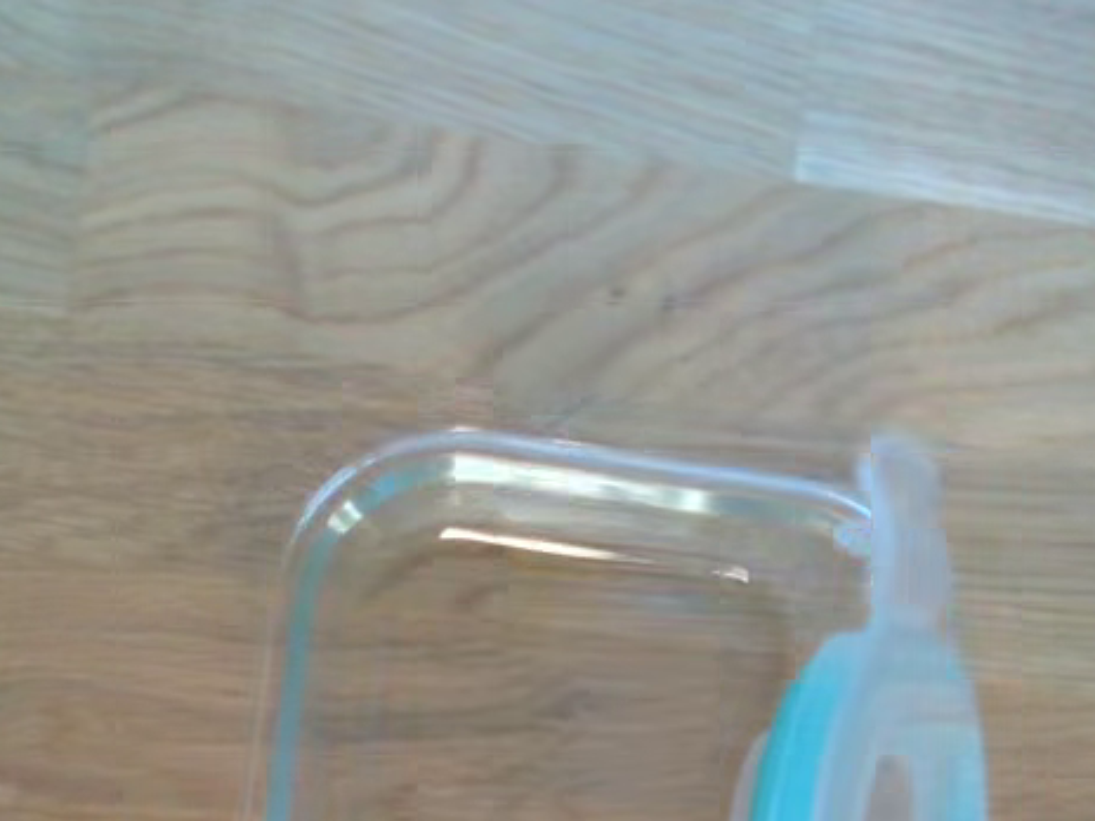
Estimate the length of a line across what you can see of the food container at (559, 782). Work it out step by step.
Real size ≈ 16.3 cm
Opposite edges: (253, 782), (982, 782)
Apparent size = 982 - 253 = 729 px
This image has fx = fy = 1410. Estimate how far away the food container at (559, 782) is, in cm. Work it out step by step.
Distance from the camera = focal length * real size / apparent size = 1410 * 16.3 / 729 = 31.5 cm
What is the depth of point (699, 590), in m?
0.314
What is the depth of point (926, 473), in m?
0.315
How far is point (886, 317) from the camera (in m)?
0.313
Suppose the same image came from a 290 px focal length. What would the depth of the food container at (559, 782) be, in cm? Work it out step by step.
Distance from the camera = focal length * real size / apparent size = 290 * 16.3 / 729 = 6.5 cm
